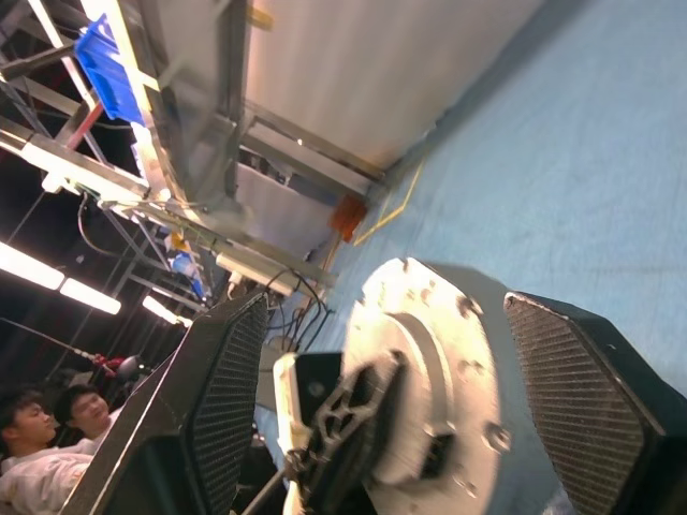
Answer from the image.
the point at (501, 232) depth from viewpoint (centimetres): 40.1
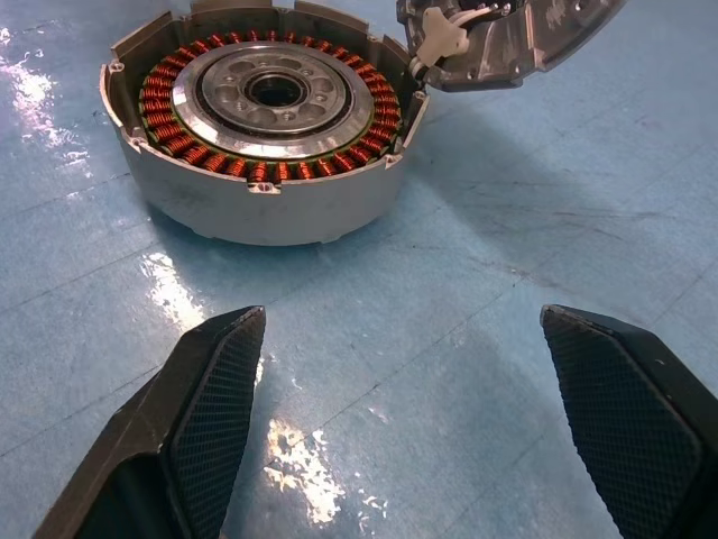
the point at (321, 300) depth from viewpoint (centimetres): 13.4
